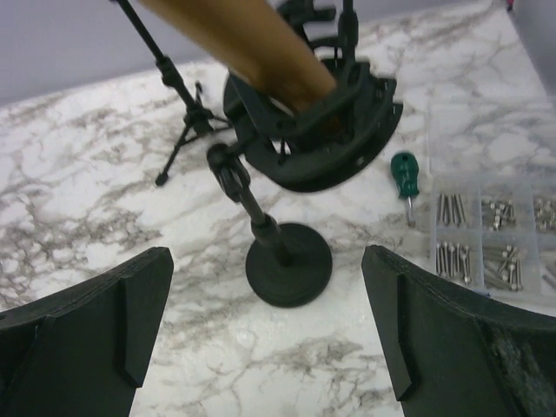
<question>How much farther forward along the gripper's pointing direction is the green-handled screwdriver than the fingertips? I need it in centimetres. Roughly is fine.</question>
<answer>23 centimeters</answer>
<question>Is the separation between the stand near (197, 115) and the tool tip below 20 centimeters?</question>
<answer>no</answer>
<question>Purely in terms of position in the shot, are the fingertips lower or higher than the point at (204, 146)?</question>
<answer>lower</answer>
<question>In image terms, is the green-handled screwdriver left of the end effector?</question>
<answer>no</answer>
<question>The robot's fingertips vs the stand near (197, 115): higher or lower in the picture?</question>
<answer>lower</answer>
